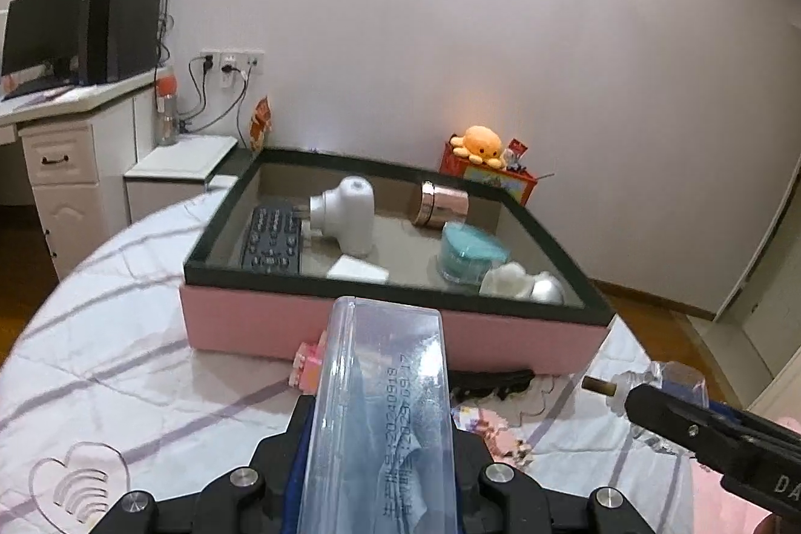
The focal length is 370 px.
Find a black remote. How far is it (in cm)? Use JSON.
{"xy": [273, 241], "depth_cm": 28.2}
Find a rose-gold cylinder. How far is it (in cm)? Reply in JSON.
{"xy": [439, 204], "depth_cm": 36.6}
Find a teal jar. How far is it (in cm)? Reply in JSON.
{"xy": [473, 253], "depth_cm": 29.8}
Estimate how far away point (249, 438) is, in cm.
18.4
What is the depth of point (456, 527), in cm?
6.9
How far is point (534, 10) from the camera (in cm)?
96.0
